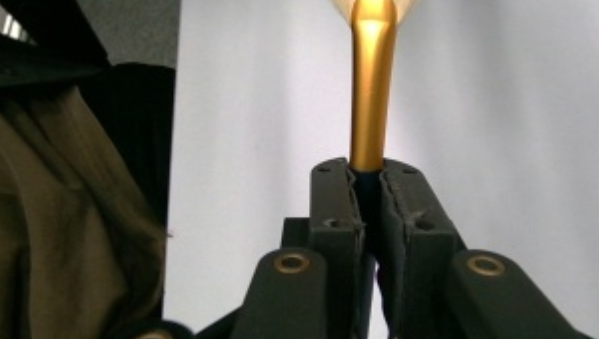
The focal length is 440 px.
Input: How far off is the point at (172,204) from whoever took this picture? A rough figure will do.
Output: About 21 cm
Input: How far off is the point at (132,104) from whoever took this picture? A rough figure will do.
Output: About 35 cm
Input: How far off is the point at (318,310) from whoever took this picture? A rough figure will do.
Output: About 6 cm
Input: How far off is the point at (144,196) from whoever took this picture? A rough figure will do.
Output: About 34 cm
